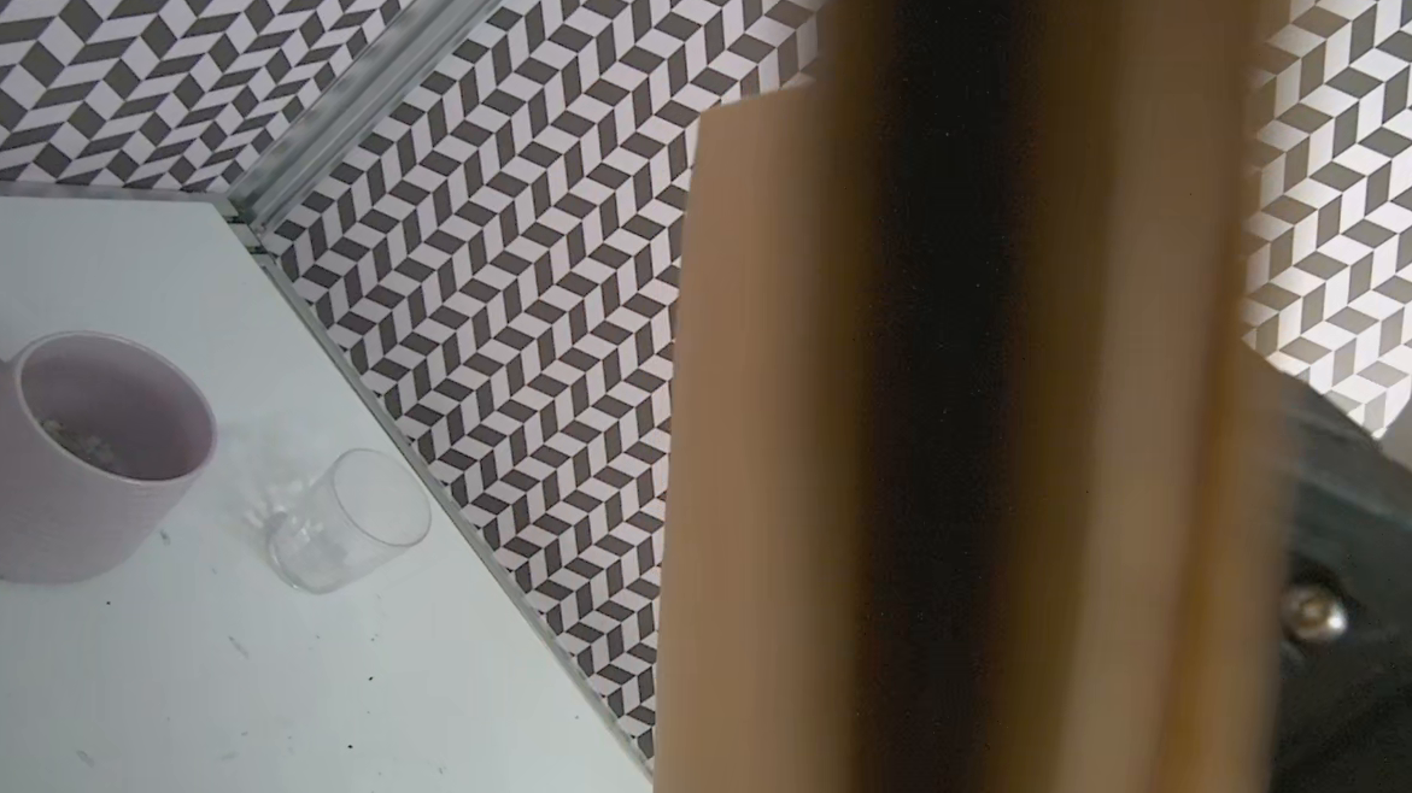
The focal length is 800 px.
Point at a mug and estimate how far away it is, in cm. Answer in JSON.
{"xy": [52, 468], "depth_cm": 38.4}
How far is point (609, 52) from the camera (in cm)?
66.3
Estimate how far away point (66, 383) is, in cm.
42.4
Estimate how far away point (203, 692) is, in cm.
46.0
